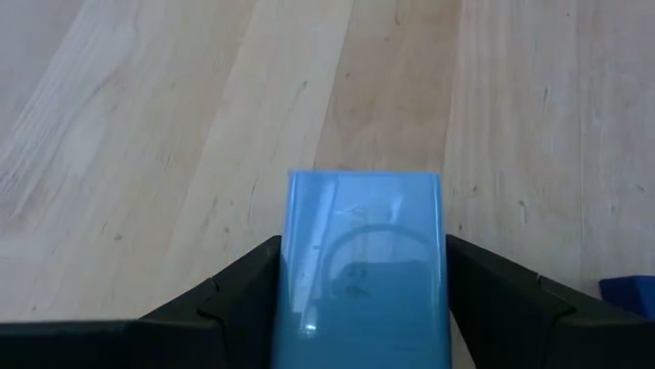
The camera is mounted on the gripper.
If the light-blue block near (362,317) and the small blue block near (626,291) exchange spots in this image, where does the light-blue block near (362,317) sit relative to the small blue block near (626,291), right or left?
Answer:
Right.
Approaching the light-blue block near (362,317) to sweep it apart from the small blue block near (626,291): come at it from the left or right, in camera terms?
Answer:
Right.
